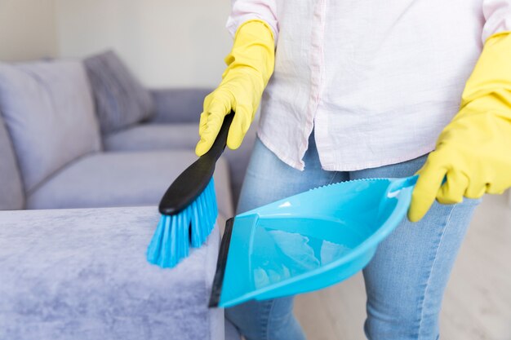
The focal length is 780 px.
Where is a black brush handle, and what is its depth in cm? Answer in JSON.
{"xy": [195, 175], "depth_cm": 99.0}
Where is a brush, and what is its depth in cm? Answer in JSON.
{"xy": [188, 208], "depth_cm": 98.3}
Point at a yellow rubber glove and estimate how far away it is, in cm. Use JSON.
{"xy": [239, 85], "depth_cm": 127.7}
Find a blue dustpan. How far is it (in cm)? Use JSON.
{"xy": [308, 240], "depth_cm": 110.0}
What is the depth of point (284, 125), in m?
1.311
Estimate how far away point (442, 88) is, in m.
1.160
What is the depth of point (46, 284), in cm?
95.3
